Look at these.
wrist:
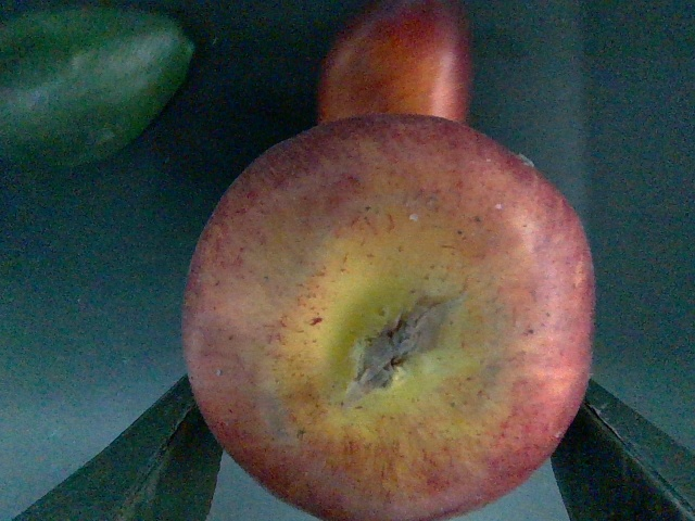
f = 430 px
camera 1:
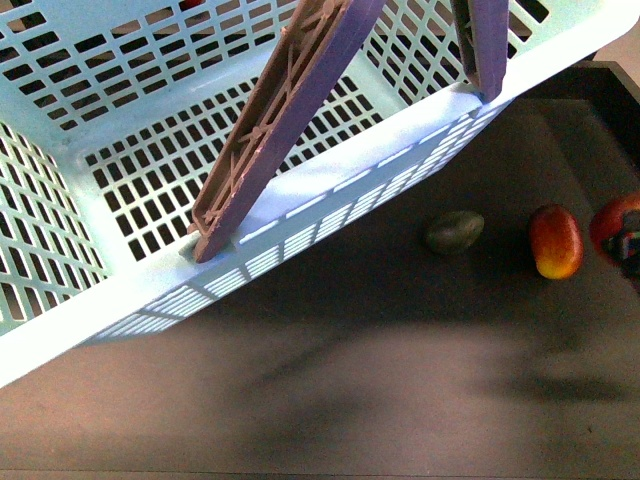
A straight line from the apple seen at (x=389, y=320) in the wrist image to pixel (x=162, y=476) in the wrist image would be 1.7 inches long.
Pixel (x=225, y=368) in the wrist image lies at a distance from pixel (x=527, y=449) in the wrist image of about 1.8 inches.
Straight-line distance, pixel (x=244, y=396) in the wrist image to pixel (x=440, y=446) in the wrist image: 1.1 inches.
